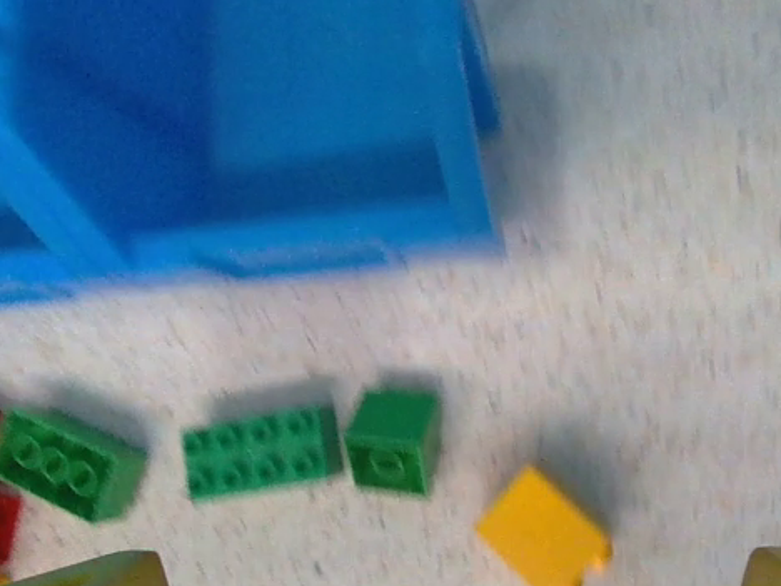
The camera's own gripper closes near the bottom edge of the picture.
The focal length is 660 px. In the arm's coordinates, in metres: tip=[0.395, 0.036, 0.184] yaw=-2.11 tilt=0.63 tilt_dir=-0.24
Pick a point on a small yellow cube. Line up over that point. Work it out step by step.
Small yellow cube: at (538, 533)
Spot straight below the gripper: (536, 491)
Gap right in the image ≈ 0.000 m
Gap up in the image ≈ -0.014 m
Image right, in the arm's axes = (cos(yaw), sin(yaw)) = (cos(-2.11), sin(-2.11)) = (-0.513, -0.858)
Image up, in the arm's axes = (-sin(yaw), cos(yaw)) = (0.858, -0.513)
Move = gap right × image right + gap up × image up = 0.000 × (-0.513, -0.858) + (-0.014) × (0.858, -0.513) = (-0.012, 0.007) m
New position = tip + move = (0.395, 0.036) + (-0.012, 0.007) = (0.383, 0.043) m
Length of the move = √((-0.012)² + 0.007²) = 0.014 m
Lined up to begin with (within 0.02 m)? 0.014 < 0.02, so yes
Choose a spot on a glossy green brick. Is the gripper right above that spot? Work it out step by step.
Glossy green brick: at (291, 446)
Spot straight below the gripper: (536, 491)
Gap right in the image ≈ -0.099 m
Gap up in the image ≈ 0.016 m
Image right, in the arm's axes = (cos(yaw), sin(yaw)) = (cos(-2.11), sin(-2.11)) = (-0.513, -0.858)
Image up, in the arm's axes = (-sin(yaw), cos(yaw)) = (0.858, -0.513)
Move = gap right × image right + gap up × image up = -0.099 × (-0.513, -0.858) + 0.016 × (0.858, -0.513) = (0.065, 0.077) m
New position = tip + move = (0.395, 0.036) + (0.065, 0.077) = (0.460, 0.113) m
Length of the move = √(0.065² + 0.077²) = 0.101 m
Lined up (within 0.02 m)? 0.101 ≥ 0.02, so no
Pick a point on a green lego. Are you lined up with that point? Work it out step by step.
Green lego: at (49, 454)
Spot straight below the gripper: (536, 491)
Gap right in the image ≈ -0.217 m
Gap up in the image ≈ 0.012 m
Image right, in the arm's axes = (cos(yaw), sin(yaw)) = (cos(-2.11), sin(-2.11)) = (-0.513, -0.858)
Image up, in the arm's axes = (-sin(yaw), cos(yaw)) = (0.858, -0.513)
Move = gap right × image right + gap up × image up = -0.217 × (-0.513, -0.858) + 0.012 × (0.858, -0.513) = (0.122, 0.180) m
New position = tip + move = (0.395, 0.036) + (0.122, 0.180) = (0.517, 0.216) m
Length of the move = √(0.122² + 0.180²) = 0.217 m
Lined up (within 0.02 m)? 0.217 ≥ 0.02, so no
